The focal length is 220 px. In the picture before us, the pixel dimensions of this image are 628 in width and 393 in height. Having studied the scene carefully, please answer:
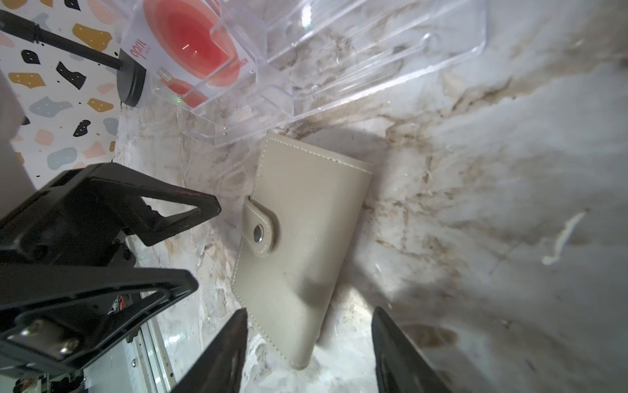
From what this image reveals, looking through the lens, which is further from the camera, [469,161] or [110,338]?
[110,338]

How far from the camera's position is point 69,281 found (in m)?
0.10

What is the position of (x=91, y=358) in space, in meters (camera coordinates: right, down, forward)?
(-0.120, 0.084, 0.121)

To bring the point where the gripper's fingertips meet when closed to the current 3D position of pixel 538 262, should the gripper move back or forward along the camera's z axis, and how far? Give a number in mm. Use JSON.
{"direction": "back", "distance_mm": 22}

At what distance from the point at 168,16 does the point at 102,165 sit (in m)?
0.10

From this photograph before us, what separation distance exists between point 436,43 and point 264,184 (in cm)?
10.4

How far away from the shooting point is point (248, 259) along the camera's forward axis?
0.14 m

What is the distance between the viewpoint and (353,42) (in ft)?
0.39

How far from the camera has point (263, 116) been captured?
166mm

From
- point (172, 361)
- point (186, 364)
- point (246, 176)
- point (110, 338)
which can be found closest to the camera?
point (110, 338)

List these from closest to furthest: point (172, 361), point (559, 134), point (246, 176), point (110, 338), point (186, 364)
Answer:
point (559, 134), point (110, 338), point (246, 176), point (186, 364), point (172, 361)

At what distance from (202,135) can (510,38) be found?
0.23 metres

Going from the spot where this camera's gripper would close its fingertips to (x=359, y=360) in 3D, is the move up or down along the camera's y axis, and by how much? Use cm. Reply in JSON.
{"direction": "down", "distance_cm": 2.8}

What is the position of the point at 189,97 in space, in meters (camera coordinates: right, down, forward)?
(-0.095, -0.071, 0.173)

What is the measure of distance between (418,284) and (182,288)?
120 mm

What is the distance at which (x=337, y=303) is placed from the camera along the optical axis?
0.12m

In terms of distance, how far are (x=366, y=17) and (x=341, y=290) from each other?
0.448 ft

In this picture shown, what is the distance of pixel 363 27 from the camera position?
11.7cm

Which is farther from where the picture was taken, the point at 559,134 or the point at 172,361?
the point at 172,361

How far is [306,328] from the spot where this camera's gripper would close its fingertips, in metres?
0.02

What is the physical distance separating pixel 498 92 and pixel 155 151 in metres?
0.37

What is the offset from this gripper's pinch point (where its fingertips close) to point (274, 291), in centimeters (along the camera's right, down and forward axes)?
(-2.0, -0.2, 2.5)

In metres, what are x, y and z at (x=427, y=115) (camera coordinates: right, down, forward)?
(0.052, -0.032, 0.096)

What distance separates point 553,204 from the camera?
0.236ft

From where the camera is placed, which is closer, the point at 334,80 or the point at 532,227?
the point at 532,227

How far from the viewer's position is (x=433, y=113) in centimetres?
9.5

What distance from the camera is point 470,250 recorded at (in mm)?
85
